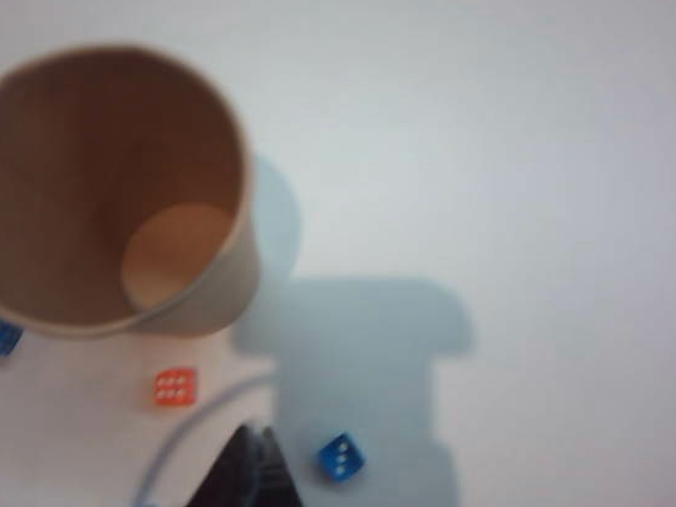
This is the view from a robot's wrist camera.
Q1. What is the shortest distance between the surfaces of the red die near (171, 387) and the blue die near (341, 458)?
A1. 1.8 in.

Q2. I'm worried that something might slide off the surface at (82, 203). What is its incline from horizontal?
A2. 85°.

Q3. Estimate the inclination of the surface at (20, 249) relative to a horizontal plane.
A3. 84°.

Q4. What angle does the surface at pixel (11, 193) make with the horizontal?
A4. 84°.

